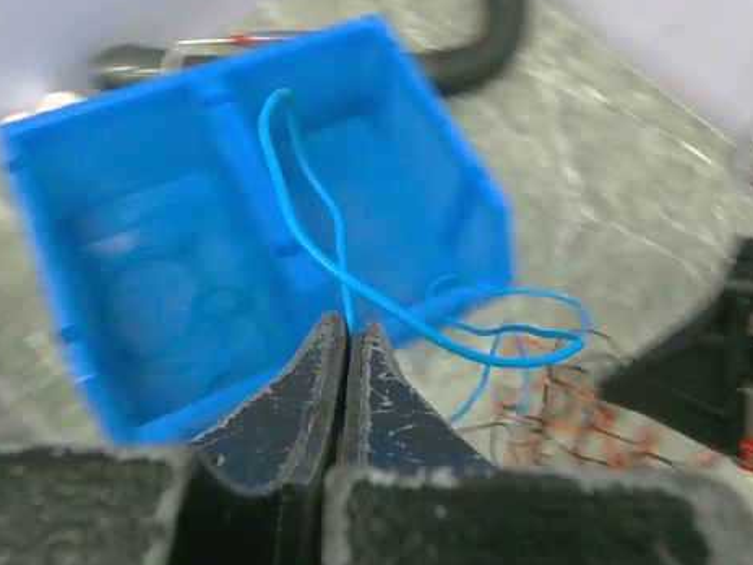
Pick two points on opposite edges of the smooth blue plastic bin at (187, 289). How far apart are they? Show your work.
True span ≈ 30.1 cm
Opposite edges: (47, 296), (477, 161)
Apparent span = √((477 - 47)² + (296 - 161)²) = 451 px
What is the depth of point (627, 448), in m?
0.53
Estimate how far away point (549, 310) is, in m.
0.58
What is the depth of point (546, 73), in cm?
71.3
